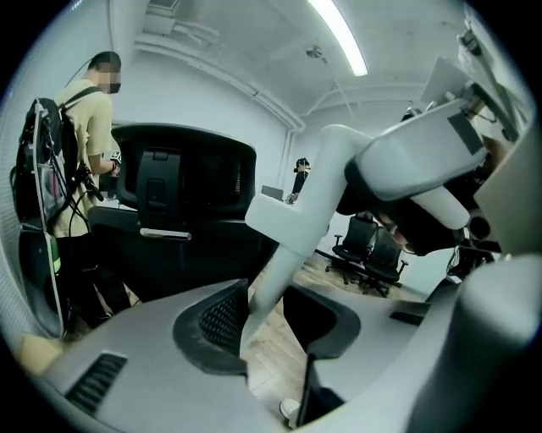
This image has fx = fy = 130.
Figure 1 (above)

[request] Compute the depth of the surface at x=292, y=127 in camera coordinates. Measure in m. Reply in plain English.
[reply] It's roughly 2.67 metres from the lens.
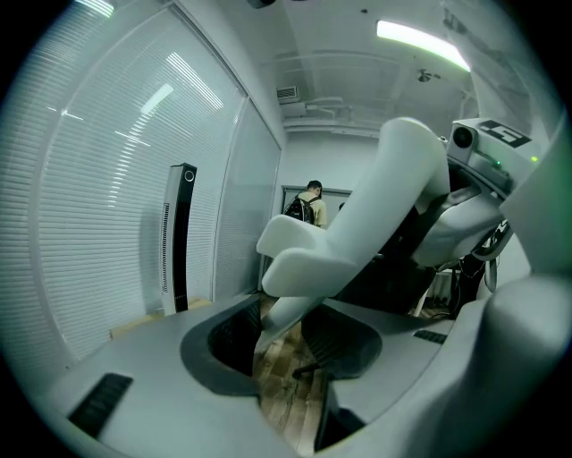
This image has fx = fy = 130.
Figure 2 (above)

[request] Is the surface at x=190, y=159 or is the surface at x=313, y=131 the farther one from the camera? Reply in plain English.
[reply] the surface at x=313, y=131
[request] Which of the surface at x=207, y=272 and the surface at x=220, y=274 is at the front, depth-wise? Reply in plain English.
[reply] The nearer one is the surface at x=207, y=272.
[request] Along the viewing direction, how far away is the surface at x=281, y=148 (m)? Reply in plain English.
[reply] It's roughly 2.15 metres from the lens.
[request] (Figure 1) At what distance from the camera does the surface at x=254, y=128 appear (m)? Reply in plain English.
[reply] Roughly 2.18 metres from the viewpoint.
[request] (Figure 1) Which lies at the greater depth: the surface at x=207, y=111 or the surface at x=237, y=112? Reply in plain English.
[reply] The surface at x=237, y=112, it's more distant.
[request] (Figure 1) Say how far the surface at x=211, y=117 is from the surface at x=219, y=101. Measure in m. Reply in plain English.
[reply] 0.34 metres
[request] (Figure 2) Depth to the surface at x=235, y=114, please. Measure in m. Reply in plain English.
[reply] Roughly 1.03 metres.
